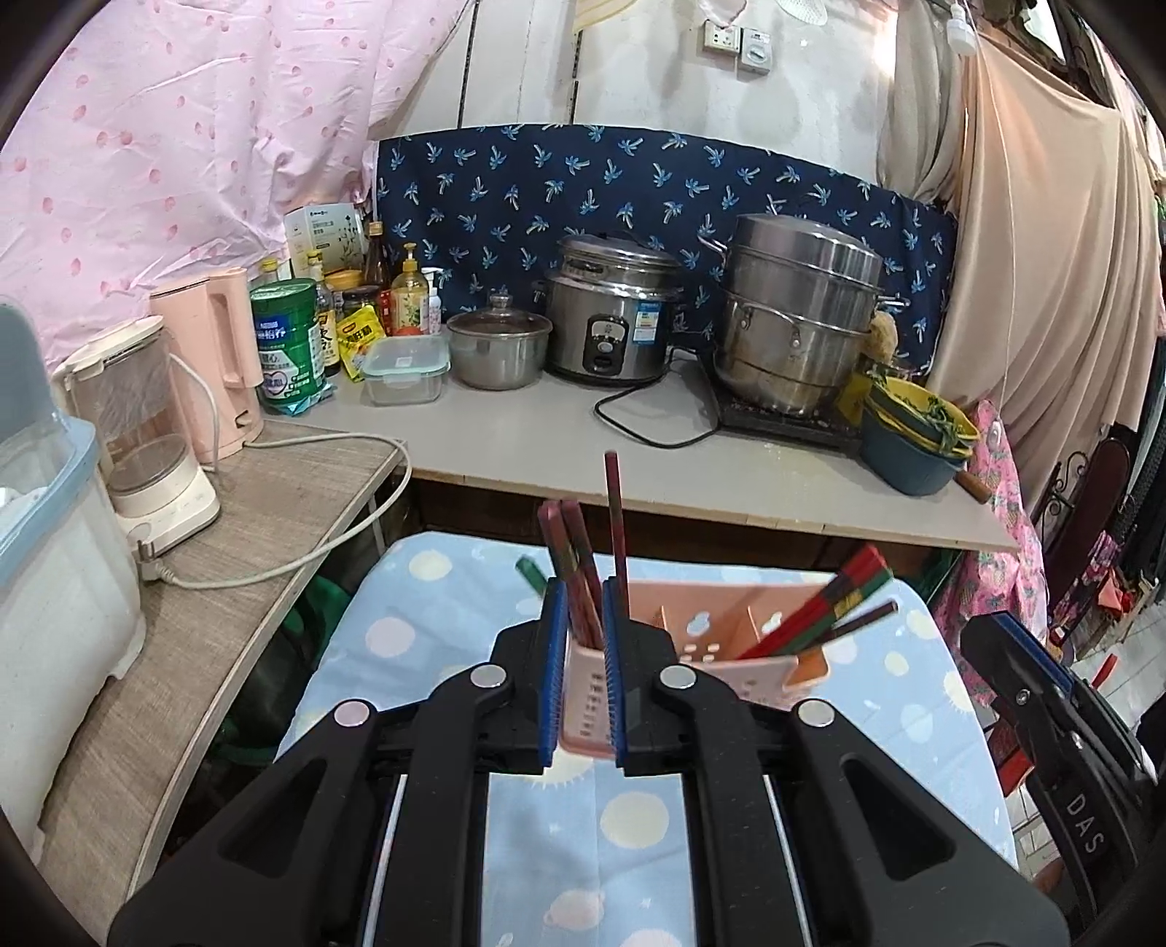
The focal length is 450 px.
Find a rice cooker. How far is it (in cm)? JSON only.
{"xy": [613, 293], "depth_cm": 70.6}
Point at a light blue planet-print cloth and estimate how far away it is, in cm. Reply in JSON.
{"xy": [584, 846], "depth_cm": 23.2}
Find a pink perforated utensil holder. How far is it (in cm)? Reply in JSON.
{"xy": [710, 623], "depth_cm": 29.8}
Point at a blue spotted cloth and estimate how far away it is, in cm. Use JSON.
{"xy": [487, 202], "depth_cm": 88.5}
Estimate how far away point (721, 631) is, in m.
0.302
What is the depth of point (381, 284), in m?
0.818
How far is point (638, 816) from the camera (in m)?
0.255
